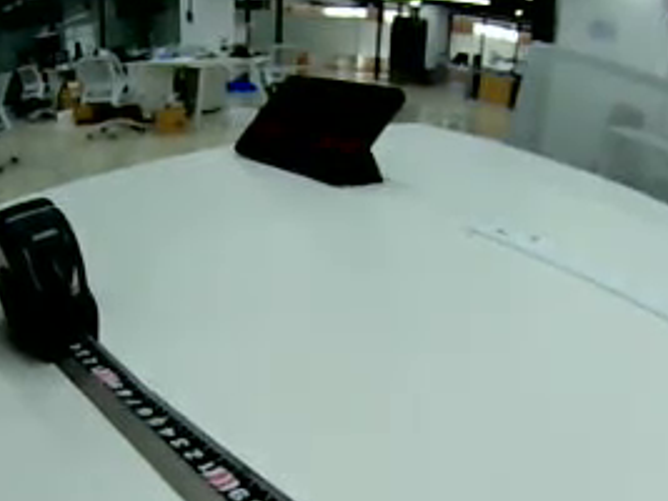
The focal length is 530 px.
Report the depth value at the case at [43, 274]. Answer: Depth: 26.0 centimetres.
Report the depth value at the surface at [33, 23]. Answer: Depth: 484.0 centimetres.
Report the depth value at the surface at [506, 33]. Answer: Depth: 582.4 centimetres.
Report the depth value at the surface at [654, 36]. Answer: Depth: 477.4 centimetres.
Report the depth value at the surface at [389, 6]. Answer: Depth: 605.3 centimetres.
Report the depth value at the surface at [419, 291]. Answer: Depth: 38.8 centimetres.
